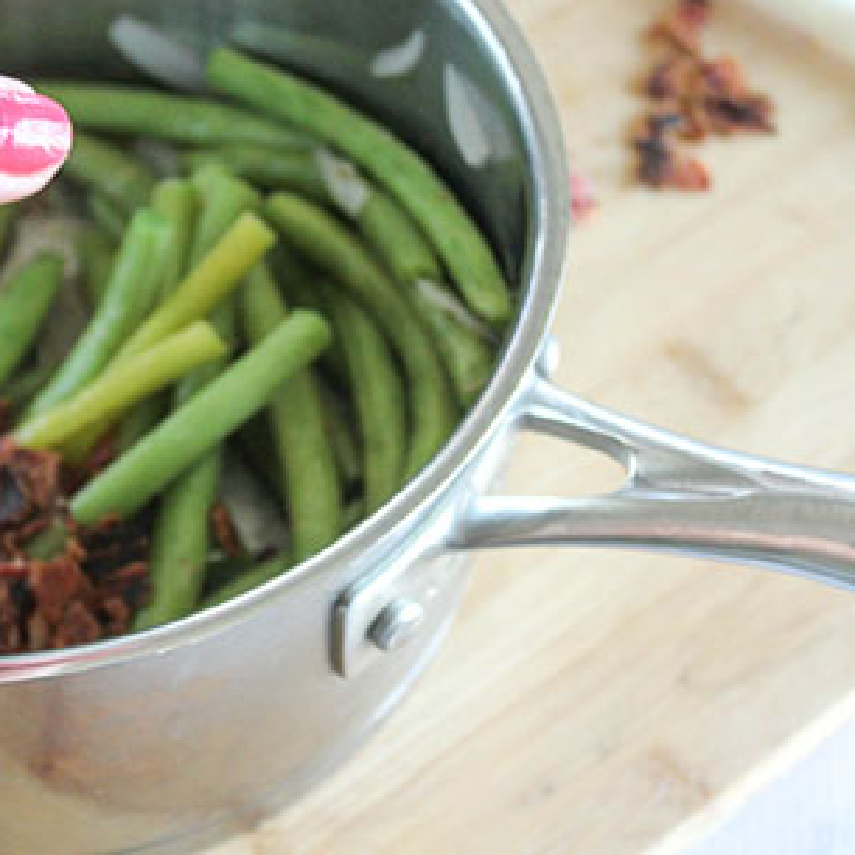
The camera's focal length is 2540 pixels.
- deeper object, the spot at (562,679) vs the sliced onion near (158,54): The sliced onion near (158,54).
- depth offset the spot at (124,183) relative to the spot at (40,581): 6.4 cm.
- range to the spot at (648,343): 41.5 cm.
- Euclidean distance the spot at (40,581) to the sliced onion near (158,54): 11.6 cm.
- 3D distance between the spot at (562,679) and the spot at (648,343): 6.4 cm.
